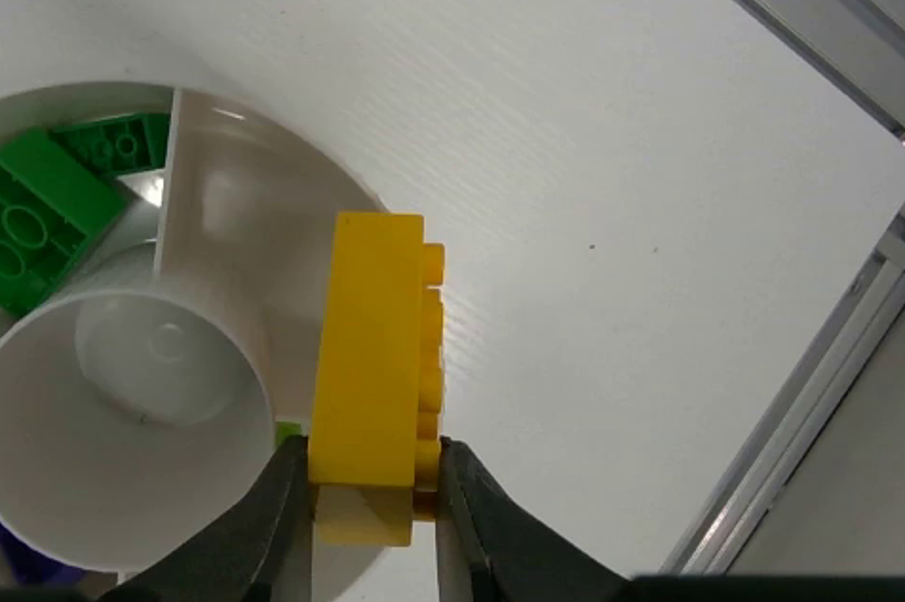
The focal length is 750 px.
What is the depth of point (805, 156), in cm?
29.5
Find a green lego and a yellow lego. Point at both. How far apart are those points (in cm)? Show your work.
Green lego: pixel (37, 209), depth: about 20.9 cm
Yellow lego: pixel (379, 399), depth: about 13.8 cm
Offset across the image: about 10.8 cm
Depth offset = 20.9 - 13.8 = 7.1 cm
Distance = sqrt(offset across the image^2 + depth offset^2) = sqrt(10.8^2 + 7.1^2) = 12.9 cm
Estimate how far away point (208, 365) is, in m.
0.258
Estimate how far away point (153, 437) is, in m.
0.258
